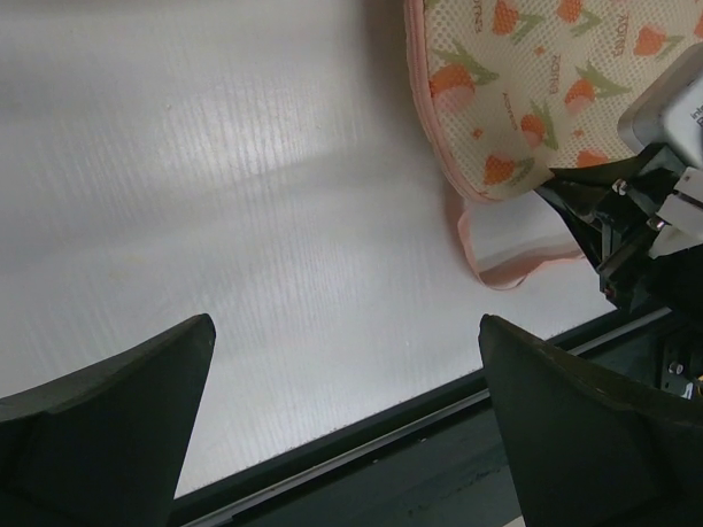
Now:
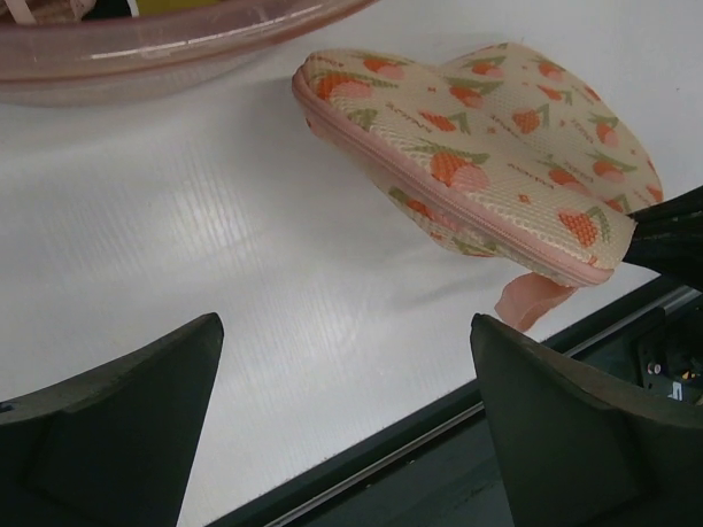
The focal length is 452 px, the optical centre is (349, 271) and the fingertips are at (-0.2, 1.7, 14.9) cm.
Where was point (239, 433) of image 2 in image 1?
[246, 393]
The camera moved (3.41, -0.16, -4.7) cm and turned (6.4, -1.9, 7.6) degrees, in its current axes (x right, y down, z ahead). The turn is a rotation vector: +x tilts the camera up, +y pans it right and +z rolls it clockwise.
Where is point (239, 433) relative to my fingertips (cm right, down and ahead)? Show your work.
Same point in image 1: (246, 393)
Lens distortion: small
With the camera's turn undone = (246, 393) rotated by (-6.4, 1.9, -7.6) degrees = (279, 460)
Shift in x = 279 - 239 = 40 px
Pixels from centre = 279 - 349 = -70 px
Depth = (focal length * move right - pixels from centre * move ahead) / shift = (452 * 3.41 - (-70) * (-4.7)) / 40 = (1541.32 - 329) / 40 = 1212.32 / 40 = 30.3 cm
Right of the camera = (x - centre x) * depth / focal length = (239 - 349) * 30.3 / 452 = -7.4 cm
Down from the camera = (y - centre y) * depth / focal length = (433 - 271) * 30.3 / 452 = 10.9 cm
From the fingertips = (right, down, depth) - fingertips = (-7.4, 10.9, 30.3) - (-0.2, 1.7, 14.9) = (-7.2, 9.2, 15.4) cm
Would closing now pinch that exact spot? no
